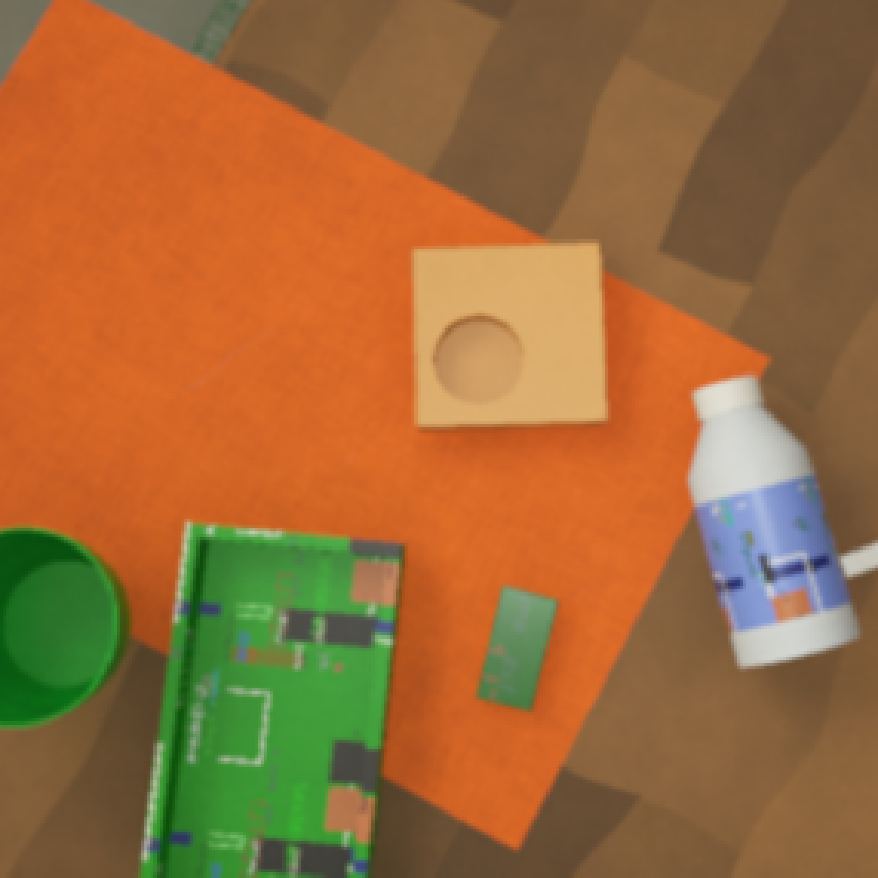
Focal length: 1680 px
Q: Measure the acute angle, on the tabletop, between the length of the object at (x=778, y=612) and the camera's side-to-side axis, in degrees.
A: 76
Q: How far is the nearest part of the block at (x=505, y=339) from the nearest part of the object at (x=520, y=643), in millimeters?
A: 71
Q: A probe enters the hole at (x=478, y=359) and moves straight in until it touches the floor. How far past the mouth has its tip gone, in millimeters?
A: 15
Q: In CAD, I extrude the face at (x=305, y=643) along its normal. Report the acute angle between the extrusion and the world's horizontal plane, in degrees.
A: 90
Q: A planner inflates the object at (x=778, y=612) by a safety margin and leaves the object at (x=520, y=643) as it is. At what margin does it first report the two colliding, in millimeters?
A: 70
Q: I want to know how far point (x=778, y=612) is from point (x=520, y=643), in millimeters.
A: 119
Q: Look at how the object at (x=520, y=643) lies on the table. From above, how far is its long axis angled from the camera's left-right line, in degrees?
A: 76
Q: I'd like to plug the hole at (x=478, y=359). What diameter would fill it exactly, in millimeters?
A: 41
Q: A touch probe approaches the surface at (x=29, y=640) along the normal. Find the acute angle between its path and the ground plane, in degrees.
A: 90
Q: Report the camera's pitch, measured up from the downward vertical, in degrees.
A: 6
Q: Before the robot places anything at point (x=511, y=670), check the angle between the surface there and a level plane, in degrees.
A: 0
